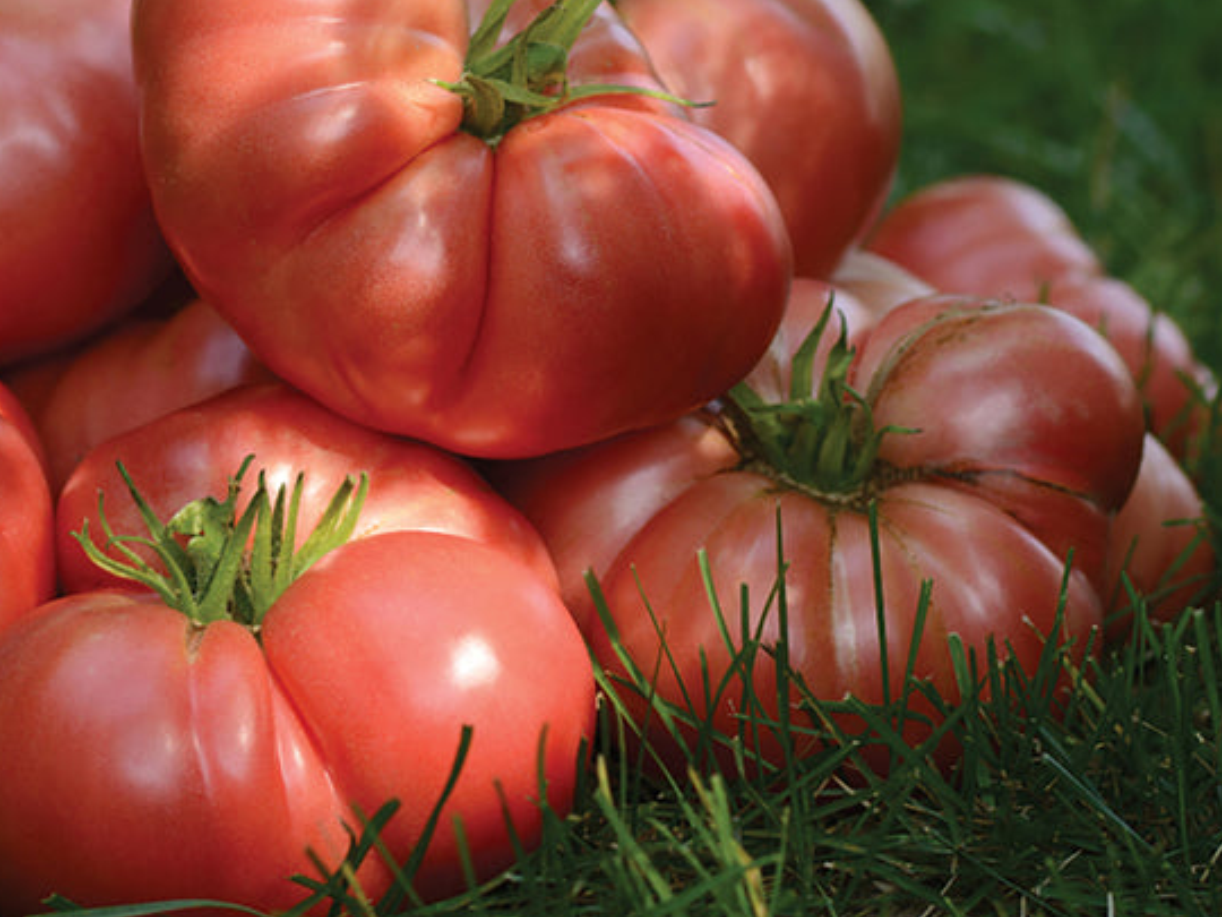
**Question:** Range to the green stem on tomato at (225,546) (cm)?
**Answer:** Roughly 58.2 centimeters from the viewpoint.

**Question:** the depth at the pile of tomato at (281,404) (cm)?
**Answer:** The pile of tomato at (281,404) sits about 61.6 centimeters away.

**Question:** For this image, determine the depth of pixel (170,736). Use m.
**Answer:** About 0.574 meters.

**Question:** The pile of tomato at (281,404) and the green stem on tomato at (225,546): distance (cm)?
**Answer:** approx 4.0 centimeters

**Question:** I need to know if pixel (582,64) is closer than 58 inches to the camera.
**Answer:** yes

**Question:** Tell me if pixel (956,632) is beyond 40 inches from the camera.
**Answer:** no

